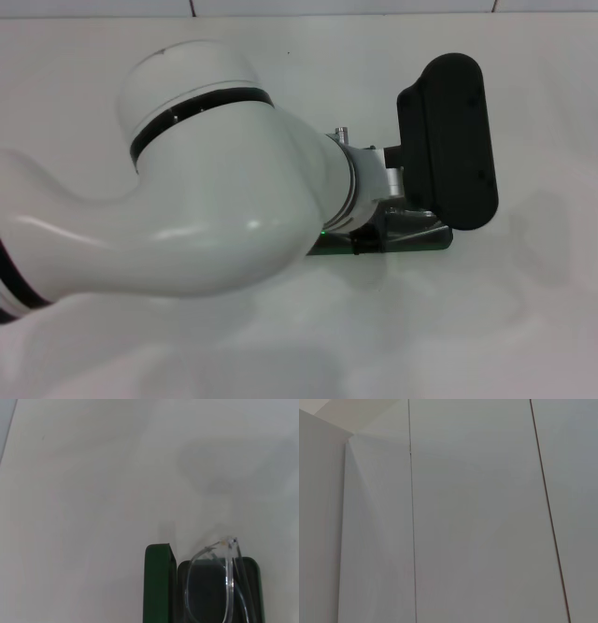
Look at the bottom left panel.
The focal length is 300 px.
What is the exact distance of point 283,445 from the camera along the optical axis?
0.885 ft

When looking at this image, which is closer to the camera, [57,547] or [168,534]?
[168,534]

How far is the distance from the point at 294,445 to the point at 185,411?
0.118 metres

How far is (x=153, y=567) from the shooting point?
0.701 feet

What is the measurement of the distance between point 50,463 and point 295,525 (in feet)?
0.985

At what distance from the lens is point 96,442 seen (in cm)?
37.4

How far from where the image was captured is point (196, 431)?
31.5 centimetres

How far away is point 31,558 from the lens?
35.6cm

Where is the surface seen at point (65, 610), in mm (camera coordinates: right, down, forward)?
(-87, 103, 311)

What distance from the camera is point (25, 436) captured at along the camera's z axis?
0.440 m

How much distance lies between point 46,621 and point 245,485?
243 mm

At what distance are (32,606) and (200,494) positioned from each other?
0.219 metres

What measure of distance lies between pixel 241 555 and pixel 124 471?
0.160 metres

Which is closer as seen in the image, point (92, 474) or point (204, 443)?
point (204, 443)

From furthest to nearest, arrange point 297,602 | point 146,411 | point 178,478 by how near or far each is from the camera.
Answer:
point 146,411 > point 178,478 > point 297,602

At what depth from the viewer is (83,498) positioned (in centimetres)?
35.2

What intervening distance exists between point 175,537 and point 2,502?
0.262 m

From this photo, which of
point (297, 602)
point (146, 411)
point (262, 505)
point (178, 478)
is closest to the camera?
point (297, 602)

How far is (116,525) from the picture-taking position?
12.57 inches

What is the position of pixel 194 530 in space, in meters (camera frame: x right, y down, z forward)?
(0.041, 0.018, 0.279)

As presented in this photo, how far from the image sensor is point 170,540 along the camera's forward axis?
11.26 inches

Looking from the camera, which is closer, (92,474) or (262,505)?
(262,505)

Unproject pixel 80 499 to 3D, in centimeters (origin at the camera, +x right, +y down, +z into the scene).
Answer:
(-8.1, -1.3, 35.3)
